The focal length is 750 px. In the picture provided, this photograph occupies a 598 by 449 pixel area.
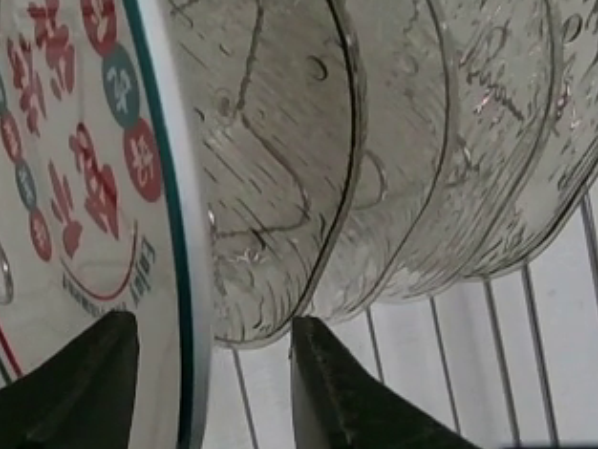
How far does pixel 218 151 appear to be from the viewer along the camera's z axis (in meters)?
0.25

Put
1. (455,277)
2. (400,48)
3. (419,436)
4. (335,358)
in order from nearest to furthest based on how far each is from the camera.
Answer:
(419,436) < (335,358) < (400,48) < (455,277)

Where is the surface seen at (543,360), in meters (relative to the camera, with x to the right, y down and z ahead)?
(0.120, 0.067, 0.377)

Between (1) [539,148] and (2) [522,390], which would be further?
(2) [522,390]

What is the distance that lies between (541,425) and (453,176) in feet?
0.72

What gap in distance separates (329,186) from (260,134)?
3.8 centimetres

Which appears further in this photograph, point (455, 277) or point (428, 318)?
point (428, 318)

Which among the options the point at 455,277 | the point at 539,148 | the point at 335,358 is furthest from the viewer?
the point at 455,277

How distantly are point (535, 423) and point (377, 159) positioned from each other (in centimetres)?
23.5

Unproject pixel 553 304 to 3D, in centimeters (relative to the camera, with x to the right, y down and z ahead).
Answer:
(12.5, 4.0, 37.9)

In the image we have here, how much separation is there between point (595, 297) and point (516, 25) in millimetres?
225

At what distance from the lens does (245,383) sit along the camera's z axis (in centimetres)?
32.3

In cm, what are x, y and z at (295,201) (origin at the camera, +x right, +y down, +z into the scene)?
(-0.1, -0.6, 21.2)

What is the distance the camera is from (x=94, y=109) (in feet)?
0.56

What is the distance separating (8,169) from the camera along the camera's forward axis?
0.23 meters

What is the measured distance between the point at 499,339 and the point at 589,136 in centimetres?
17.0

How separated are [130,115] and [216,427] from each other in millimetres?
197

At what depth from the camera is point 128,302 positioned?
0.18 meters

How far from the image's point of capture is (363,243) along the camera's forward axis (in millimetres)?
214

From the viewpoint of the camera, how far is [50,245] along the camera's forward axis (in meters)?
0.22

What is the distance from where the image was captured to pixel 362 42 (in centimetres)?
18.6

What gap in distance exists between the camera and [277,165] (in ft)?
0.72

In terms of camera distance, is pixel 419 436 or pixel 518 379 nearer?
pixel 419 436
